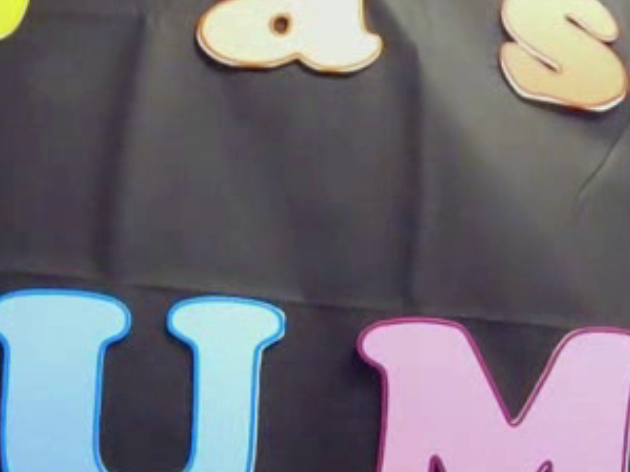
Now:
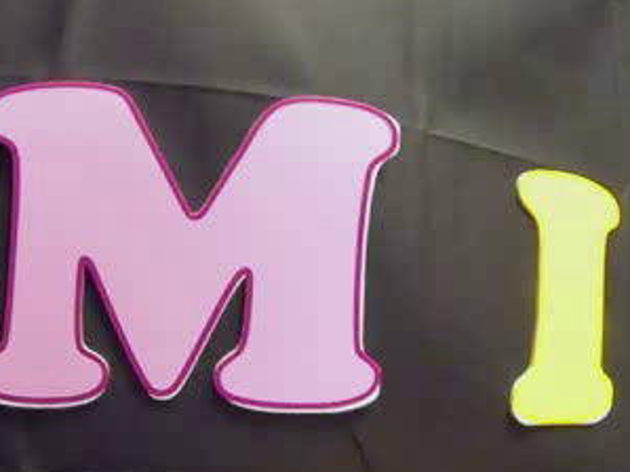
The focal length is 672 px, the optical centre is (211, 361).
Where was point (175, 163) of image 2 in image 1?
[499, 382]
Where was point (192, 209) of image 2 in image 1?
[512, 418]
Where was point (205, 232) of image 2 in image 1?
[520, 435]
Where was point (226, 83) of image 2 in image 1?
[534, 318]
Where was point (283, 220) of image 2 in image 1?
[575, 424]
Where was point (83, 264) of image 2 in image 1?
[433, 460]
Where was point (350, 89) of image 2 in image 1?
[619, 317]
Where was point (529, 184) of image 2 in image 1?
out of view
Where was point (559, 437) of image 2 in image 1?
out of view
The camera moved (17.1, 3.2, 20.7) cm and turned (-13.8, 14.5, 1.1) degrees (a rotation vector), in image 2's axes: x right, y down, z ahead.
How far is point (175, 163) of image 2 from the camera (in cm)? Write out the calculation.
In image 1: (499, 382)
Lens distortion: too large to triangulate
Estimated depth ≈ 56.5 cm
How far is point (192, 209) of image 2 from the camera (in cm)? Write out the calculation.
In image 1: (512, 418)
Lens distortion: too large to triangulate
Estimated depth ≈ 57.5 cm
